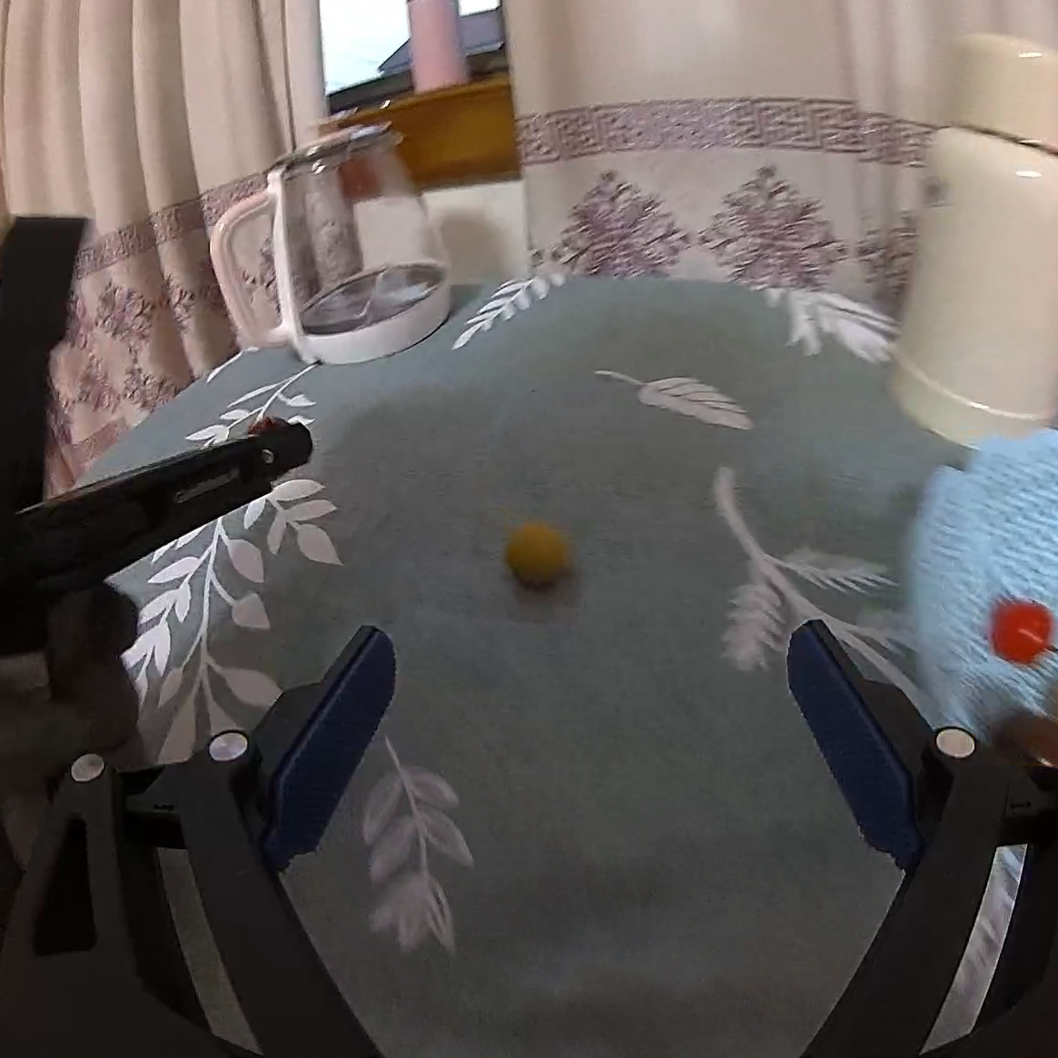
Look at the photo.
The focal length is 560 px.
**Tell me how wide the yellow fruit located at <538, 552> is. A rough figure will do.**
Just about 3 cm.

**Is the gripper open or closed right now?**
The gripper is open.

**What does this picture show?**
It shows a robot gripper over a cloth-covered table with a small yellow ball-shaped object, a glass kettle and a cream-coloured container on it.

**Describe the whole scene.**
A black gripper with dark blue pads reaches over a grey-green cloth patterned with white leaves, where a small round yellow object sits in the middle. A glass kettle with a white base stands at the back left, and a tall cream container and a light blue knitted-looking item with a red ball on it are on the right. Behind them are pale curtains with purple patterns and part of a window.

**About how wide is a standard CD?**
A standard CD is about 12 centimetres across.

